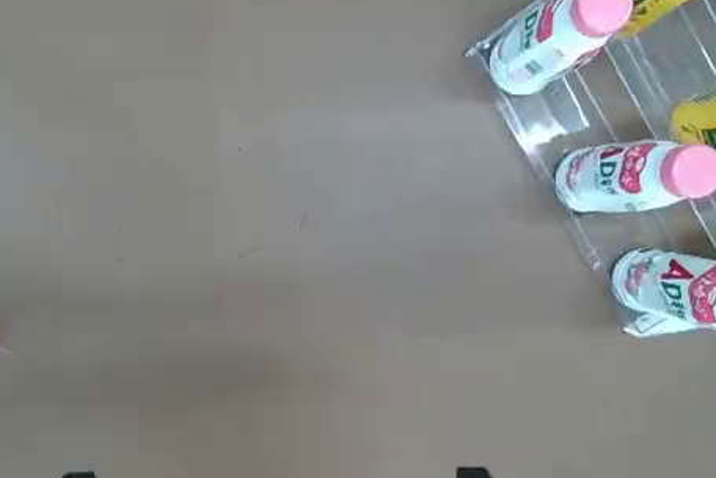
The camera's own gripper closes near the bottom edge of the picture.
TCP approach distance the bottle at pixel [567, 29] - 0.327 m.
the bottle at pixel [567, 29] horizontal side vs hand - Right.
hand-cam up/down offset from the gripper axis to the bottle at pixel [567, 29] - 0.193 m up.
